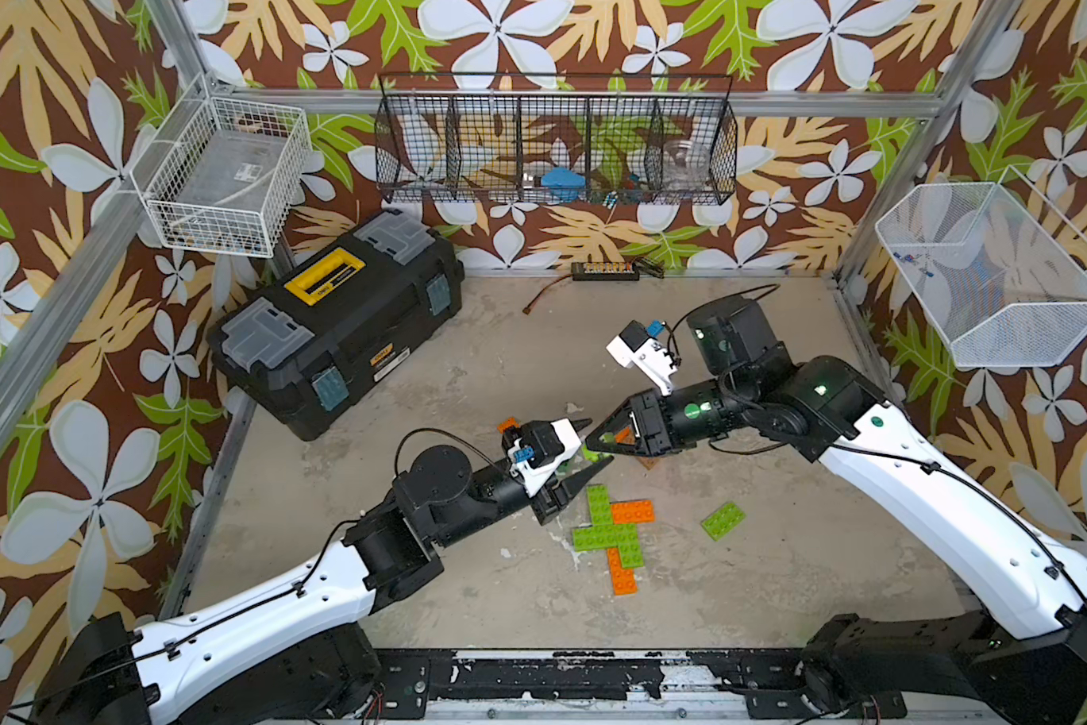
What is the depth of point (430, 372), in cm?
108.1
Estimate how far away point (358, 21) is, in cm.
86.8
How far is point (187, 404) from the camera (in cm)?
91.2
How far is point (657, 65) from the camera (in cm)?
91.8
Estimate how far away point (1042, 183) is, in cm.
77.0
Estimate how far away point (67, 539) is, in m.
0.671
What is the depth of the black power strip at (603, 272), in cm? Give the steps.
Actual size ≈ 14.2 cm
Opposite edges: (569, 272), (637, 272)
Size in pixels = 637 − 569 = 68 px
Focal length ≈ 580 px
Distance from the camera = focal length × actual size ÷ size in pixels = 580 × 14.2 ÷ 68 = 121.1 cm
